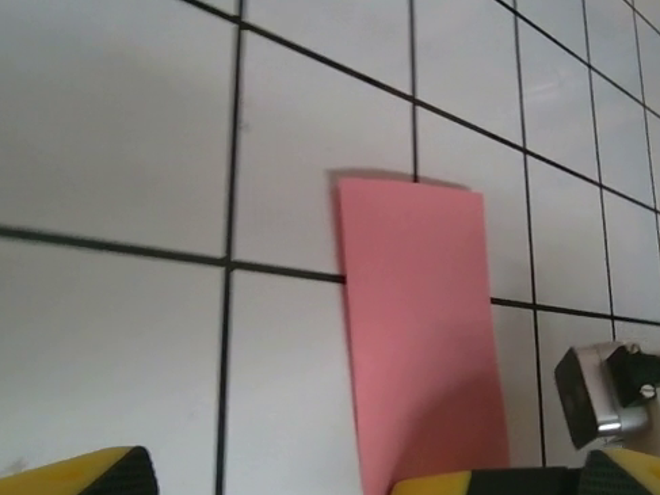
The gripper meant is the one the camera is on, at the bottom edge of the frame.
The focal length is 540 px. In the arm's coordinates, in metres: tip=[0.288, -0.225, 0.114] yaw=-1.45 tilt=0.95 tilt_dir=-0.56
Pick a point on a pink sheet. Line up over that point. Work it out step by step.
Pink sheet: at (427, 395)
Going straight down, the gripper lands at: (149, 437)
Gap right in the image ~ 0.129 m
Gap up in the image ~ 0.015 m
Image right, in the arm's axes = (cos(yaw), sin(yaw)) = (cos(-1.45), sin(-1.45)) = (0.121, -0.993)
Image up, in the arm's axes = (-sin(yaw), cos(yaw)) = (0.993, 0.121)
Move = gap right * image right + gap up * image up = 0.129 * (0.121, -0.993) + 0.015 * (0.993, 0.121) = (0.031, -0.126) m
New position = tip + move = (0.288, -0.225) + (0.031, -0.126) = (0.319, -0.351) m
Length of the move = sqrt(0.031**2 + (-0.126)**2) = 0.130 m
Lined up to begin with (within 0.02 m)? 0.130 >= 0.02, so no
